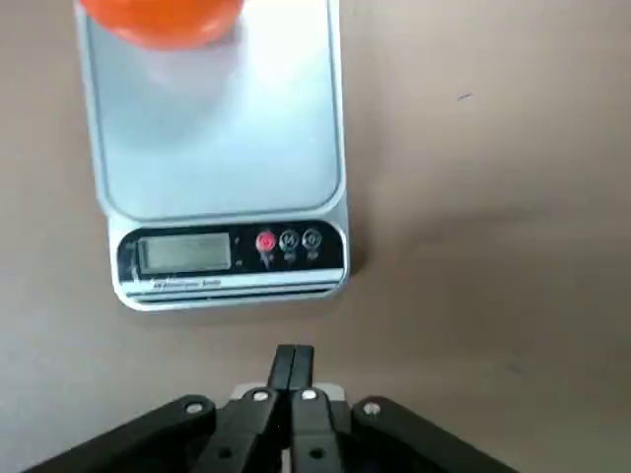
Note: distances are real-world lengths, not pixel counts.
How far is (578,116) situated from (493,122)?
65 millimetres

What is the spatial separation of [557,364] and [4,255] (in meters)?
0.396

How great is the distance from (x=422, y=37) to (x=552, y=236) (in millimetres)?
171

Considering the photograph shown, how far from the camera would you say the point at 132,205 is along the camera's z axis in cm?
21.8

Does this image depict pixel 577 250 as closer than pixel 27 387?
No

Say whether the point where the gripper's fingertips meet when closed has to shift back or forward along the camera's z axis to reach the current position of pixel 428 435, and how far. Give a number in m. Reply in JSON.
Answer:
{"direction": "back", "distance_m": 0.064}

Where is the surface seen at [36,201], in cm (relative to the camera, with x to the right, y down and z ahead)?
(-18.1, -2.6, 24.5)

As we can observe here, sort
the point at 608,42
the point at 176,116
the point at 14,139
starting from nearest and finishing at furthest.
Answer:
the point at 176,116, the point at 14,139, the point at 608,42

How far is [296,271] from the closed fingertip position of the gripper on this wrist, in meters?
0.095

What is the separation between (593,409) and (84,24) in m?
0.430

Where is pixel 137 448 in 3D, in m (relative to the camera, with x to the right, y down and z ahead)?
(-0.042, 0.048, 0.088)

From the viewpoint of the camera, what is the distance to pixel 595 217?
282 millimetres

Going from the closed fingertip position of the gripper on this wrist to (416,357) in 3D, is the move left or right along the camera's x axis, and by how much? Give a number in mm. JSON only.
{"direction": "right", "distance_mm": 80}

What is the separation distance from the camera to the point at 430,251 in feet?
0.894

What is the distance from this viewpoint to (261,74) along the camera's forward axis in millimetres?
220

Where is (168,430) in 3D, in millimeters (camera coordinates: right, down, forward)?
(-37, 47, 94)

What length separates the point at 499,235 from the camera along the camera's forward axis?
0.276 meters

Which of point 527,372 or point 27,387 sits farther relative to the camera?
point 527,372

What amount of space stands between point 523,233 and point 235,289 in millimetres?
209

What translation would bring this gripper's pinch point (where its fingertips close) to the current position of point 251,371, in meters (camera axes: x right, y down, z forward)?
(-0.037, 0.040, 0.110)

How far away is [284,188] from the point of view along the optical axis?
22.6 centimetres

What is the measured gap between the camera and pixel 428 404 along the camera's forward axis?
280 mm

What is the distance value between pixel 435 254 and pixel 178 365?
195mm

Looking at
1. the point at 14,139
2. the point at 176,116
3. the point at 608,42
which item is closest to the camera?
the point at 176,116

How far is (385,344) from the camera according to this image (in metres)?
0.274

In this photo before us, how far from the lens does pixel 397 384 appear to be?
0.907 feet

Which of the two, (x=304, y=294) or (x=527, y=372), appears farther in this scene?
(x=527, y=372)
